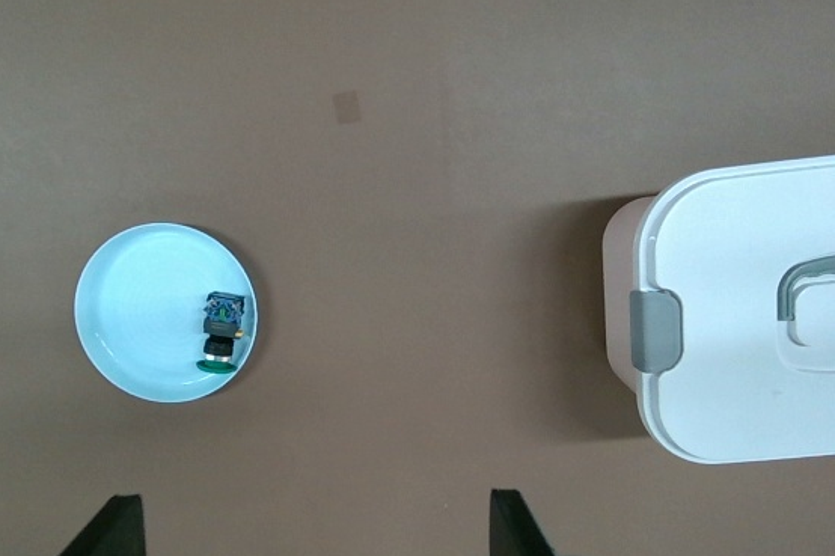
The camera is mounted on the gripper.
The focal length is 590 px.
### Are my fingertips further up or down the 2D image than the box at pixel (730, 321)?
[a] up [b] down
[b]

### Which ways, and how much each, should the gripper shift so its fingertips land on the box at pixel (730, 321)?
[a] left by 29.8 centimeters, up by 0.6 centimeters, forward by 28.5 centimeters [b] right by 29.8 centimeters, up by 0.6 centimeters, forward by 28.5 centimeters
[b]

